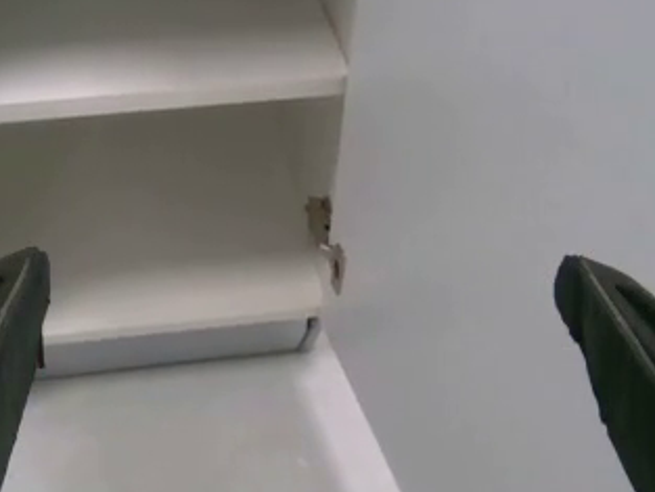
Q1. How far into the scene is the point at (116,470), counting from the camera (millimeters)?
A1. 739mm.

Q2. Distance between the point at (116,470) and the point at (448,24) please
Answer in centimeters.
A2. 58.4cm.

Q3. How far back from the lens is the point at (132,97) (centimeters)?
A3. 54.5cm.

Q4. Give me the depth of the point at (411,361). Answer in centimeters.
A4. 56.4cm.

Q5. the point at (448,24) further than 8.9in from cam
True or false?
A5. True.

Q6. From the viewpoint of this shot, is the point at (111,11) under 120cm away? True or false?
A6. True.

